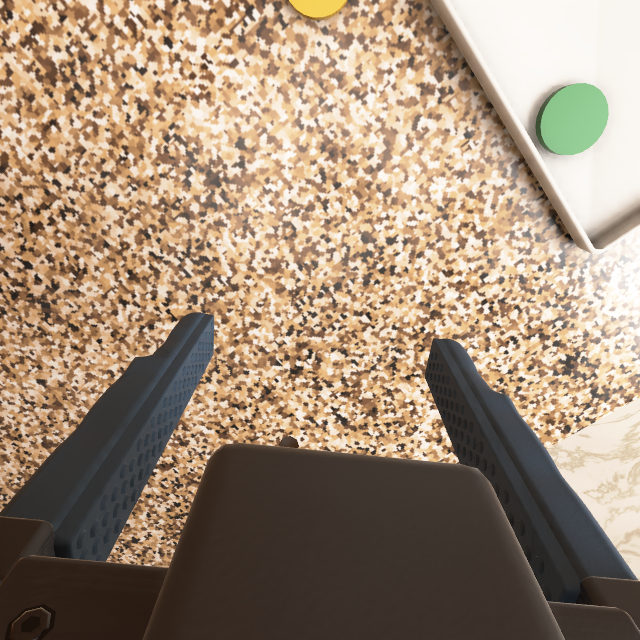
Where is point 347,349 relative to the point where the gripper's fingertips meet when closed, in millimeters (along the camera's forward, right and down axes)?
(208, 22, 15)

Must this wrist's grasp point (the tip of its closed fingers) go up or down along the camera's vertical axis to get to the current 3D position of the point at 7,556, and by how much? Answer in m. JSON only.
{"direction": "down", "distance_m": 0.025}

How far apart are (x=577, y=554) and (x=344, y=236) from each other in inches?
11.11

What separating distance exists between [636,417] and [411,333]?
4.872 ft

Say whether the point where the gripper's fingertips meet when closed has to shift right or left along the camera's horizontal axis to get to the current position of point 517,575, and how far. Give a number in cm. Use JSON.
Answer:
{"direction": "right", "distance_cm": 1.6}

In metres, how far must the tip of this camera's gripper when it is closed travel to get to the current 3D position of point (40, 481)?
0.103

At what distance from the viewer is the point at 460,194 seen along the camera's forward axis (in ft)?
1.072

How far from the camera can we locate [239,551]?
3.6 cm

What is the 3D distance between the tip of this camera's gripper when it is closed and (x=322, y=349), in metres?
0.209

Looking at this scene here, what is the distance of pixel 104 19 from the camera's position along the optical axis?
288 mm

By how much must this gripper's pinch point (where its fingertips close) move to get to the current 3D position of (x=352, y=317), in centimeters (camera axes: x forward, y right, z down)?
(19.7, 2.6, -1.2)

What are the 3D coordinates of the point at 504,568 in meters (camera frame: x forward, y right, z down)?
(0.038, 0.016, 0.021)

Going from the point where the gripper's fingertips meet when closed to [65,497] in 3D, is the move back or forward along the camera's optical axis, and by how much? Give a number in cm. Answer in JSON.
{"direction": "back", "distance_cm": 9.0}

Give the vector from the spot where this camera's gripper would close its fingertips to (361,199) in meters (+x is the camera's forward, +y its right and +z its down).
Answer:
(0.161, 0.030, -0.099)

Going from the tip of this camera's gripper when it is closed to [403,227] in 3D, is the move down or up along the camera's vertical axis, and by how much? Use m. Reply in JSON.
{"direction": "up", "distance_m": 0.080}

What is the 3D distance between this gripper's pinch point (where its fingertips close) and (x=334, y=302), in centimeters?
19.4

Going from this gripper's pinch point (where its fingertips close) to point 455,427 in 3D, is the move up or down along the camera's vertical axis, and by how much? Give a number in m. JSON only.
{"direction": "down", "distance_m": 0.022}

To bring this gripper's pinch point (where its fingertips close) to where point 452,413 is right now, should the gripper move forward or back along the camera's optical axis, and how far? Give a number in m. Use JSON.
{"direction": "back", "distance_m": 0.032}

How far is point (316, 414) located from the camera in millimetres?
402

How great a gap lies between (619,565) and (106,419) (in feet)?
0.345
